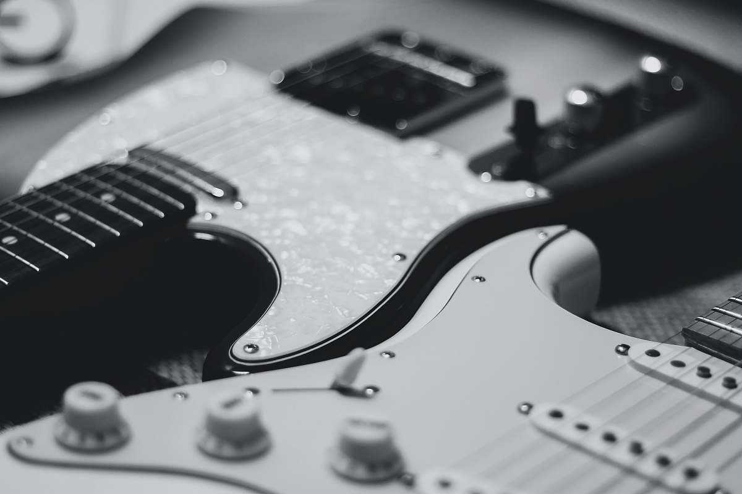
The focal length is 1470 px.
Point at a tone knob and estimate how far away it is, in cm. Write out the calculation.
Position in the image: (91, 418)
Edges: (73, 385), (107, 449)
Apparent size = √((107 - 73)² + (449 - 385)²) = 72 px
Physical size ≈ 2.5 cm
Depth = focal length · physical size / apparent size = 1470 · 2.5 / 72 = 51.0 cm
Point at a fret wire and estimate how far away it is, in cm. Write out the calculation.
Position in the image: (77, 212)
Edges: (32, 190), (120, 234)
Apparent size = √((120 - 32)² + (234 - 190)²) = 98 px
Physical size ≈ 4.3 cm
Depth = focal length · physical size / apparent size = 1470 · 4.3 / 98 = 64.5 cm
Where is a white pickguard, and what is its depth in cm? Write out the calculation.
Position in the image: (296, 191)
Edges: (92, 117), (541, 195)
Apparent size = √((541 - 92)² + (195 - 117)²) = 456 px
Physical size ≈ 21.4 cm
Depth = focal length · physical size / apparent size = 1470 · 21.4 / 456 = 69.0 cm
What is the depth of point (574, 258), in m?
0.651
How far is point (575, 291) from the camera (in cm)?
65.8
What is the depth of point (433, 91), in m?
0.772
